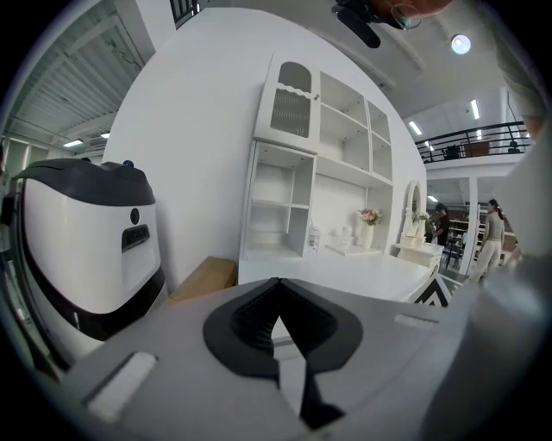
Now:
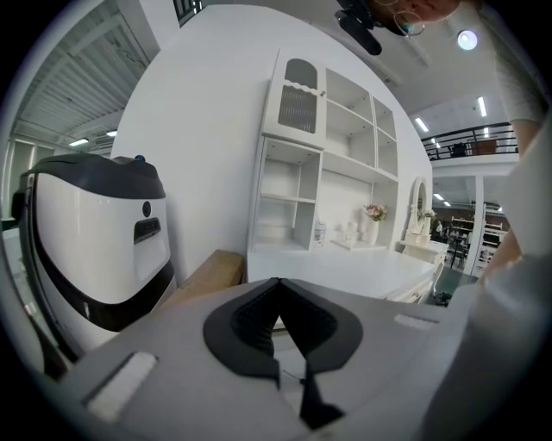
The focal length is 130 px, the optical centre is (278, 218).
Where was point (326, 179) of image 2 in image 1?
[320, 184]
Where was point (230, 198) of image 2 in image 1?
[222, 204]
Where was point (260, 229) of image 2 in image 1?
[253, 235]
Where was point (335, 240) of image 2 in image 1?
[329, 245]
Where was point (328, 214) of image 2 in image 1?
[322, 219]
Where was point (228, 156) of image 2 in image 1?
[220, 160]
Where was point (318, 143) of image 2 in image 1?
[312, 147]
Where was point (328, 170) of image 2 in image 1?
[321, 174]
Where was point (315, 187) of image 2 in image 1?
[308, 192]
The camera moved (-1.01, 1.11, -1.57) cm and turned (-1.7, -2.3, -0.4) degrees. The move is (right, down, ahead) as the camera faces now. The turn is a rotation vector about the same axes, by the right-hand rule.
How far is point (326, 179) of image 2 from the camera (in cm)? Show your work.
In image 1: (320, 184)
Lens distortion: small
With the camera's turn undone = (320, 184) rotated by (1.7, 2.3, 0.4) degrees = (326, 180)
Disparity in y = 180 - 179 = 1 px, too small to triangulate
Depth ≈ 83.8 cm
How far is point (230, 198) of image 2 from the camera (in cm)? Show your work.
In image 1: (222, 204)
Lens distortion: small
With the camera's turn undone = (222, 204) rotated by (1.7, 2.3, 0.4) degrees = (228, 200)
Disparity in x = 228 - 230 = -2 px, too small to triangulate
Depth ≈ 69.5 cm
